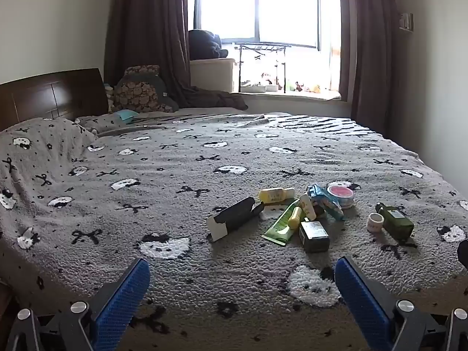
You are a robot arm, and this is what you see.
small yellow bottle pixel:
column 277, row 194
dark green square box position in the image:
column 314, row 237
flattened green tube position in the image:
column 280, row 225
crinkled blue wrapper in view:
Yes
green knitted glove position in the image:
Green knitted glove not found
